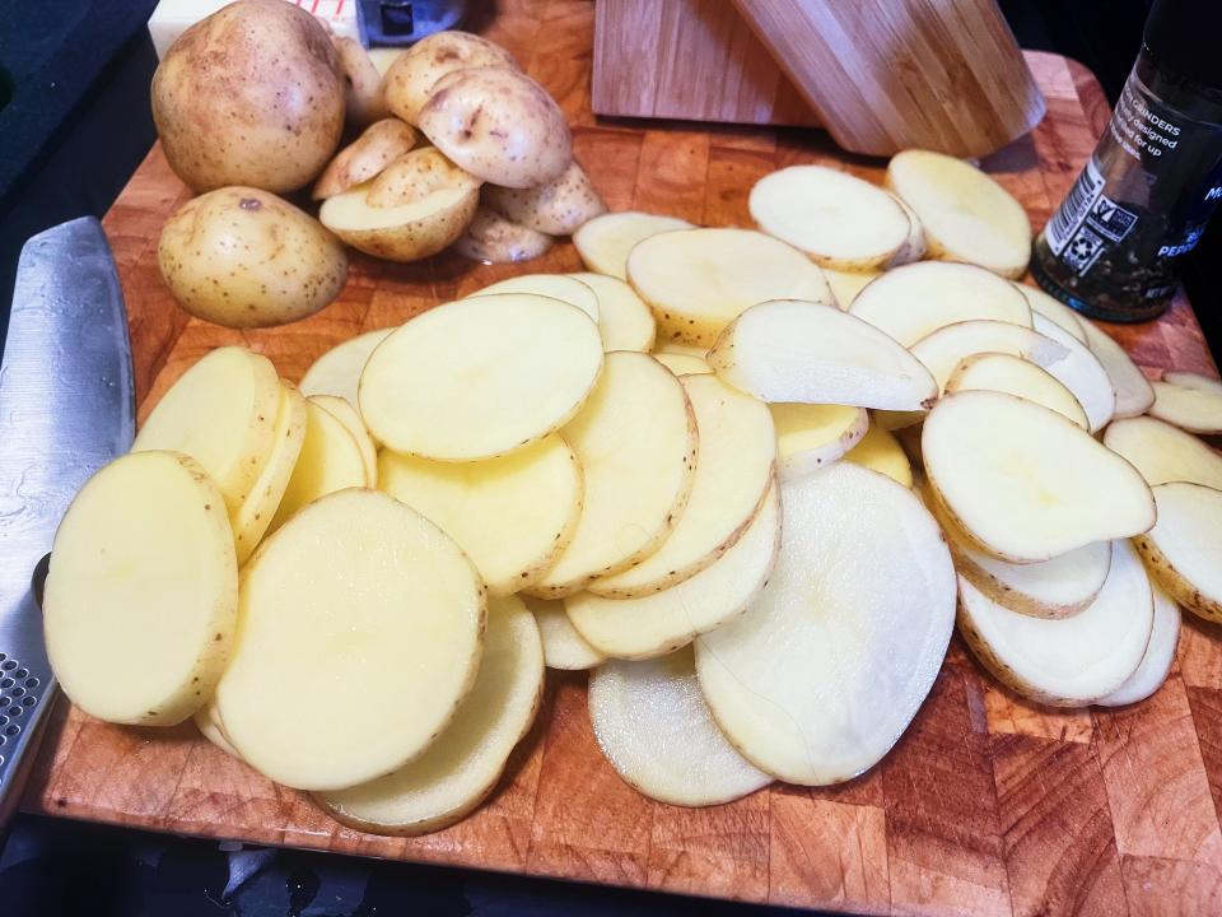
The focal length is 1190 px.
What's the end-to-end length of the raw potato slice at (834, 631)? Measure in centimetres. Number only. 8.3
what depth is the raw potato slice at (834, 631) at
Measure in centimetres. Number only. 31.2
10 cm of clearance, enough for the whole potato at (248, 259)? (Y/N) Y
